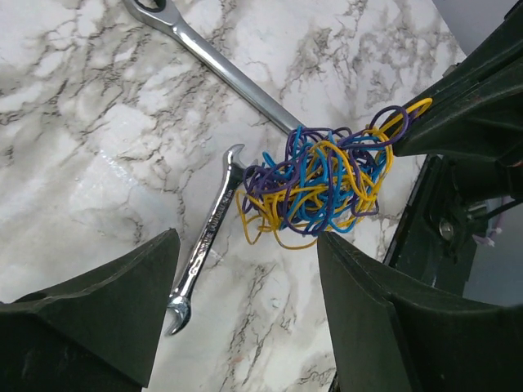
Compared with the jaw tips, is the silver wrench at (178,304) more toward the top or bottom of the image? bottom
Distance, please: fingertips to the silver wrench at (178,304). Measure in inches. approximately 3.7 in
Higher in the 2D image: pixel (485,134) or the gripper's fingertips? pixel (485,134)
